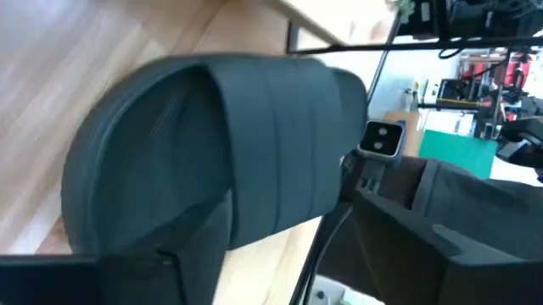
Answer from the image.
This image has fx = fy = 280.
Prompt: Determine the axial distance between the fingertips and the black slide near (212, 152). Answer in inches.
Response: About 1.1 inches, forward only.

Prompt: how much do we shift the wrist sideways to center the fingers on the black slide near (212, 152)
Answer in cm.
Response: Close to 3.9 centimetres to the left.

